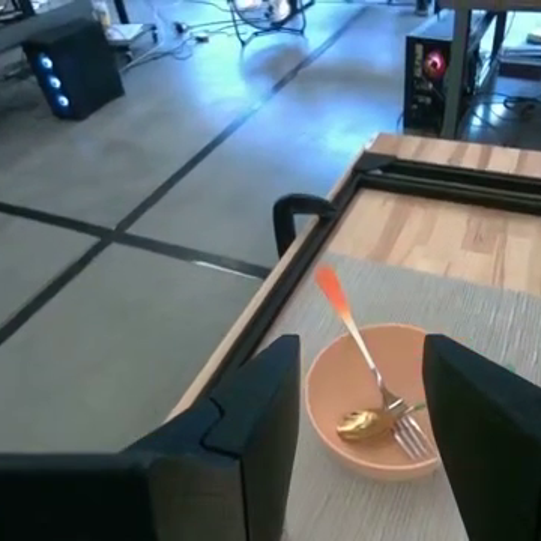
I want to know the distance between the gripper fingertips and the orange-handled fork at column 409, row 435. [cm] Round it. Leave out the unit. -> 36
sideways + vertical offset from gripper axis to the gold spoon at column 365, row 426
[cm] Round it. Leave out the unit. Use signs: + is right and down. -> (3, 23)
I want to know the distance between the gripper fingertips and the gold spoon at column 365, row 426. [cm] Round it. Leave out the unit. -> 36
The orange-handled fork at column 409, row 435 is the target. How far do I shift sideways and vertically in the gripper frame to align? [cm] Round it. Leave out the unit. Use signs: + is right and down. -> (7, 23)
